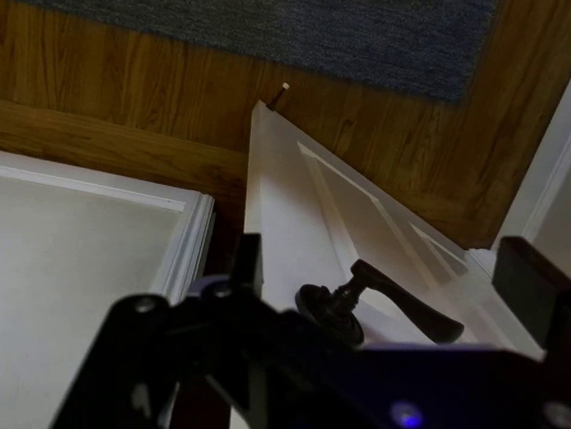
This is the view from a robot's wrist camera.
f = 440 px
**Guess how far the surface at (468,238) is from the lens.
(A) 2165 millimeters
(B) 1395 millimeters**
B

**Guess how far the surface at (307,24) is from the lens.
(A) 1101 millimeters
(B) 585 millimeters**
A

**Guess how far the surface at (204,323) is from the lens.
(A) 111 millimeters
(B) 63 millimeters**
A

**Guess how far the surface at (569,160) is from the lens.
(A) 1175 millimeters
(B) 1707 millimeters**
A

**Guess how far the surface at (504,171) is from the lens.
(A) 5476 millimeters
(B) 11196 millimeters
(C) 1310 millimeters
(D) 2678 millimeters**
C

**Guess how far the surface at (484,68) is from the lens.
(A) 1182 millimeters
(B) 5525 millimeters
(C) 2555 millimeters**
A

